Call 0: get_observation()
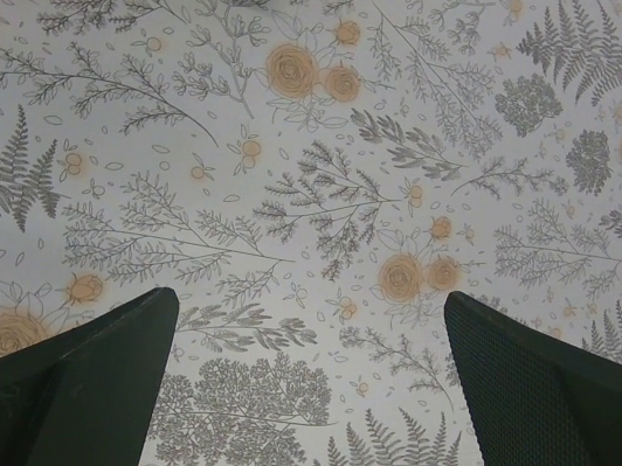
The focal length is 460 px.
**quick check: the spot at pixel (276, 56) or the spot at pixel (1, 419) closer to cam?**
The spot at pixel (1, 419).

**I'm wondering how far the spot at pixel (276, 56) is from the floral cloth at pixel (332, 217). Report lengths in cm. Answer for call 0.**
12.5 cm.

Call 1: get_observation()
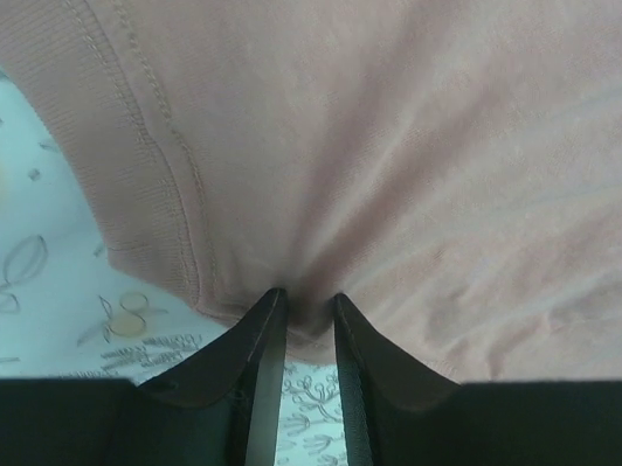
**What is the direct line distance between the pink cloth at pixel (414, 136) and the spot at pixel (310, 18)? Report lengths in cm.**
4.1 cm.

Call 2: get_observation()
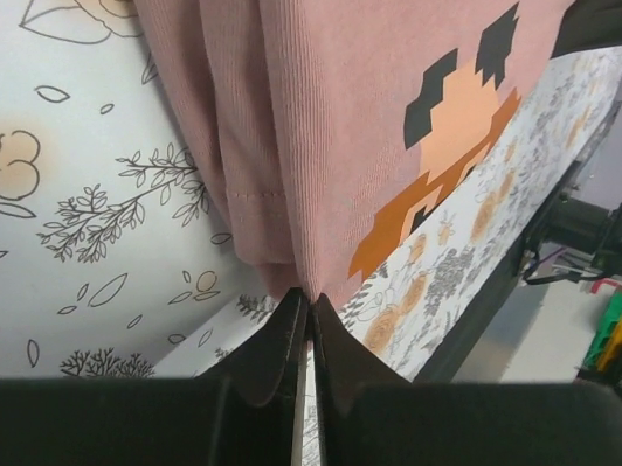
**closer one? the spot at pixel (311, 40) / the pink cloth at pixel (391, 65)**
The spot at pixel (311, 40).

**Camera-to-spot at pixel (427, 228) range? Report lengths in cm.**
26.9 cm.

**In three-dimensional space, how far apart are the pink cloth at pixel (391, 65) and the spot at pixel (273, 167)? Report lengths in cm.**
4.2 cm.

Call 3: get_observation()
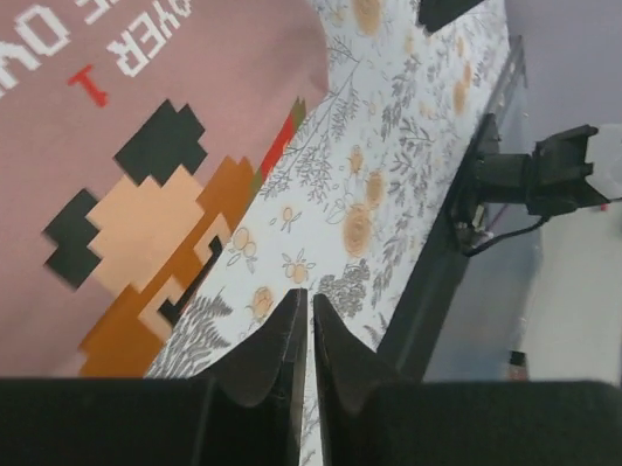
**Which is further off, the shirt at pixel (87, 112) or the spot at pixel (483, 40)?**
The spot at pixel (483, 40).

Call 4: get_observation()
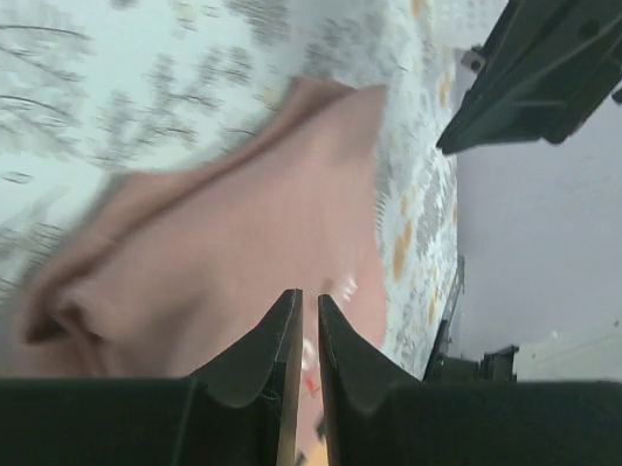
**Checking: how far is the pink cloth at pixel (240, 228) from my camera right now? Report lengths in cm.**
17.2 cm.

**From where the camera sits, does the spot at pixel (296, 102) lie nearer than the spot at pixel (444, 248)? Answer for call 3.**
Yes.

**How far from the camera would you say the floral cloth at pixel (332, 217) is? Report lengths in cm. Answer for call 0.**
35.3 cm.

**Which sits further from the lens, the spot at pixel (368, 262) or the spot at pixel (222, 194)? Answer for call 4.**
The spot at pixel (368, 262).

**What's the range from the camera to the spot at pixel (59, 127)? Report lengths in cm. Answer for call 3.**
14.9 cm.

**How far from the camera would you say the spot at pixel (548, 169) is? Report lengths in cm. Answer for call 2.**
49.4 cm.

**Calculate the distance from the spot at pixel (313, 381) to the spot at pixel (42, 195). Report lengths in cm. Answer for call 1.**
11.9 cm.

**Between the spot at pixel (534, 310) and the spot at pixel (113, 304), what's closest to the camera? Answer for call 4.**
The spot at pixel (113, 304).

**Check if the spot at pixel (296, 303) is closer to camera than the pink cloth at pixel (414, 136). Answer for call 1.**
No.

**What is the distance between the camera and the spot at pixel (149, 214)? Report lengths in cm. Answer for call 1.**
12.4 cm.

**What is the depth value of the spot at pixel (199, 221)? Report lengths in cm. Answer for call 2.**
12.7 cm.

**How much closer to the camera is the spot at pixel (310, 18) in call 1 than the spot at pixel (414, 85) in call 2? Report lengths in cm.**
3.2 cm.

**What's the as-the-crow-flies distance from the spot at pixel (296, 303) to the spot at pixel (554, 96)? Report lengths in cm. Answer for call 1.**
9.6 cm.

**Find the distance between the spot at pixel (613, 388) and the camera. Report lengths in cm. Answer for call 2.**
254.9 cm.

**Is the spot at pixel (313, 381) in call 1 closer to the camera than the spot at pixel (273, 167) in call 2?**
No.

